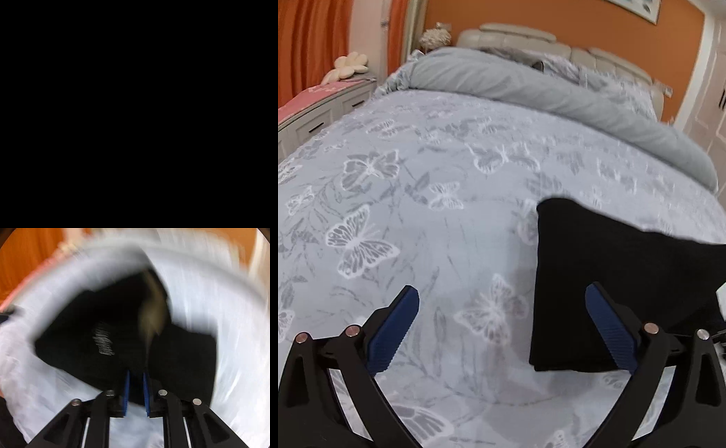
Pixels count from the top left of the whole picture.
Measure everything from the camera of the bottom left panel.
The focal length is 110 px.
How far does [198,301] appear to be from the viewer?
11.08 inches

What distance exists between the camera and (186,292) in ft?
1.01

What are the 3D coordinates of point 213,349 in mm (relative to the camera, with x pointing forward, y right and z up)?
(182, 155, -21)

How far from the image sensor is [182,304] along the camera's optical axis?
270 mm

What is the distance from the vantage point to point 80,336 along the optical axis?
0.661 feet

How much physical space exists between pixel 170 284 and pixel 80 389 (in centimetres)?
38.2

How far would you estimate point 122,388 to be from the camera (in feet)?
0.27

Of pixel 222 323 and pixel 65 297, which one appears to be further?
pixel 65 297

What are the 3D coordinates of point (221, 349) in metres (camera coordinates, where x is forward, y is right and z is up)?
(0.191, 0.190, -0.021)

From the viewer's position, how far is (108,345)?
0.624ft

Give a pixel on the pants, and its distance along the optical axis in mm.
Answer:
(100, 334), 201 mm

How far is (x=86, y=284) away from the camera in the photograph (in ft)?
1.15

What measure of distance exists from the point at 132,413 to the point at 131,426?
0.02 meters

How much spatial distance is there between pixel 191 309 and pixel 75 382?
31.0 cm

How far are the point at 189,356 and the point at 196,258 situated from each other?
0.72 meters

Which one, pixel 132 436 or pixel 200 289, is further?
pixel 200 289

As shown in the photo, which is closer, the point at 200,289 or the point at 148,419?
the point at 148,419

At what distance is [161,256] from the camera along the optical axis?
0.57 metres
